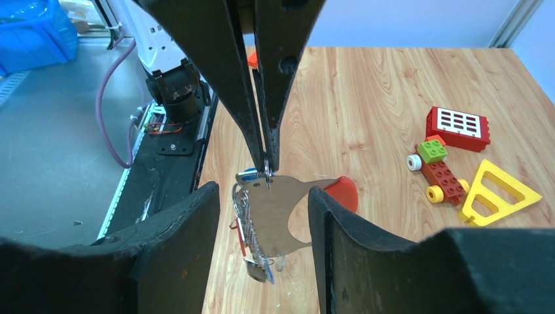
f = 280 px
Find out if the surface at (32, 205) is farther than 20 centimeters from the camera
Yes.
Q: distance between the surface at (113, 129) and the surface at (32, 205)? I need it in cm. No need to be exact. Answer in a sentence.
Measured point to point, the surface at (113, 129) and the surface at (32, 205) are 19 centimeters apart.
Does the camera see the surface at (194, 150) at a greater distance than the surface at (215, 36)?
Yes.
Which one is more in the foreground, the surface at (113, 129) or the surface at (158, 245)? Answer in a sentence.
Of the surface at (113, 129) and the surface at (158, 245), the camera is closer to the surface at (158, 245).
